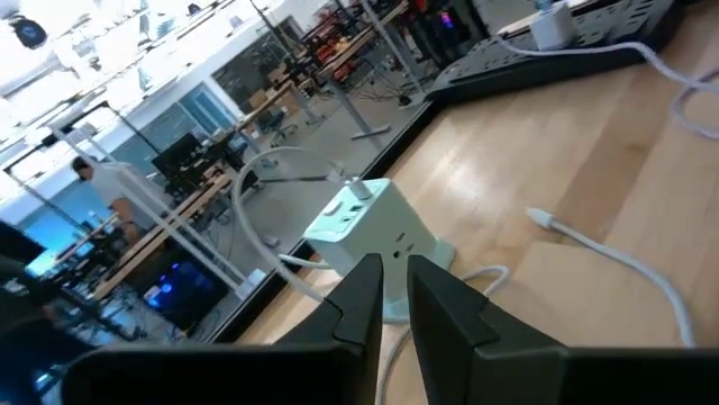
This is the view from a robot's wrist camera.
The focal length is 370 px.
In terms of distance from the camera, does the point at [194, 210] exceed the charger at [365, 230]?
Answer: Yes.
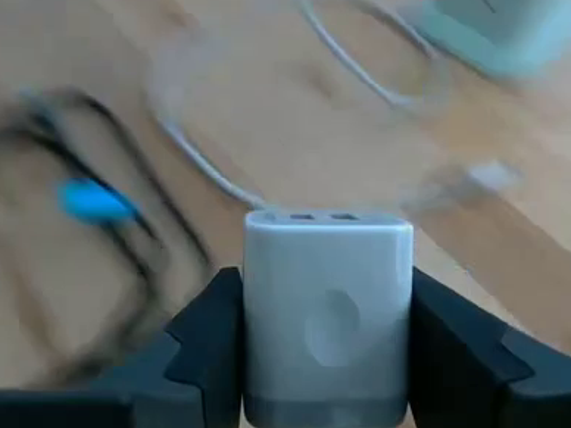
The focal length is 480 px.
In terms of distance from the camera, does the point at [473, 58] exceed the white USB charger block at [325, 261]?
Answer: Yes.
